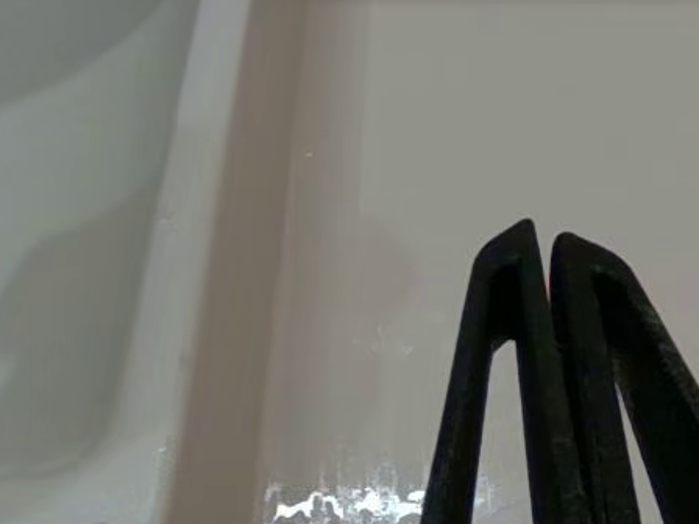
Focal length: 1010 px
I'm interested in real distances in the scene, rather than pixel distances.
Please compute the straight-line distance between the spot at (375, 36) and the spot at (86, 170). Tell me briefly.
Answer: Roughly 4.3 inches.
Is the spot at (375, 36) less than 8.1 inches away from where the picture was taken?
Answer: No
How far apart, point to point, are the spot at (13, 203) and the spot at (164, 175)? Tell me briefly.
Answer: Roughly 5.2 inches in a straight line.
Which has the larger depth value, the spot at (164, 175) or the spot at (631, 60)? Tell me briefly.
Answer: Farther: the spot at (631, 60)
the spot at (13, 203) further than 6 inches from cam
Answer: Yes
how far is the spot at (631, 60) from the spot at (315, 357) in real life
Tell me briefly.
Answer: Roughly 6.0 inches in a straight line.
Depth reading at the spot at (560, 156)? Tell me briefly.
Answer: I'd estimate 12.3 inches.
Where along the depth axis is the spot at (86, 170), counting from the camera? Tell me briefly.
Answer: 14.3 inches, roughly.
